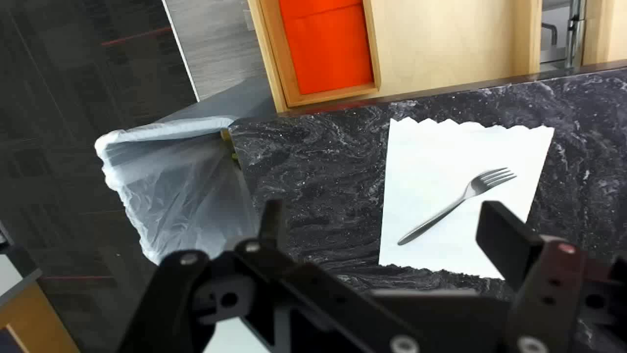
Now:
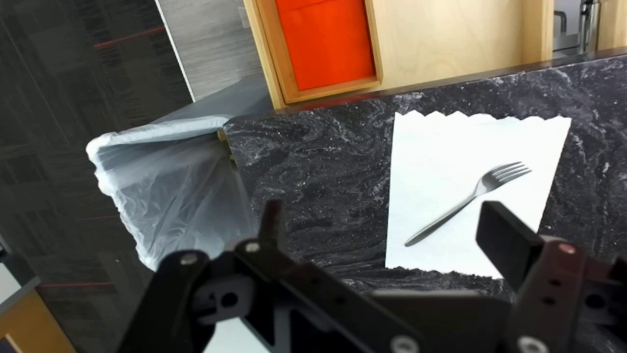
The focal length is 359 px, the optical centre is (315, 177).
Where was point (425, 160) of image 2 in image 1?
[418, 163]
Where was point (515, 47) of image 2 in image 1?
[506, 59]
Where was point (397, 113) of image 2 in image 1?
[392, 120]
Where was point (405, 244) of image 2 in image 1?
[398, 243]
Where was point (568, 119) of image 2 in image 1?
[551, 129]
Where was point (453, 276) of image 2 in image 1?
[443, 274]
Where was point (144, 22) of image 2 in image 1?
[151, 22]
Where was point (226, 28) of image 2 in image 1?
[231, 29]
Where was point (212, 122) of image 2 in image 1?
[217, 123]
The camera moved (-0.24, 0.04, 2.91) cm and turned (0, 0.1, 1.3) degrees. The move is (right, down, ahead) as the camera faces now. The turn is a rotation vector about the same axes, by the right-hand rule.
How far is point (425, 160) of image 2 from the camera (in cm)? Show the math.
In image 1: (418, 163)
Lens distortion: small
With the camera's turn undone = (418, 163) rotated by (0, -0.1, -1.3) degrees = (417, 161)
Shift in x = 417 - 425 = -8 px, too small to triangulate
Estimated depth: about 46.7 cm
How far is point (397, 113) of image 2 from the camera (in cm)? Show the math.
In image 1: (392, 120)
Lens distortion: small
With the camera's turn undone = (392, 120) rotated by (0, -0.1, -1.3) degrees = (390, 118)
Shift in x = 390 - 397 = -7 px, too small to triangulate
Estimated depth: about 44.8 cm
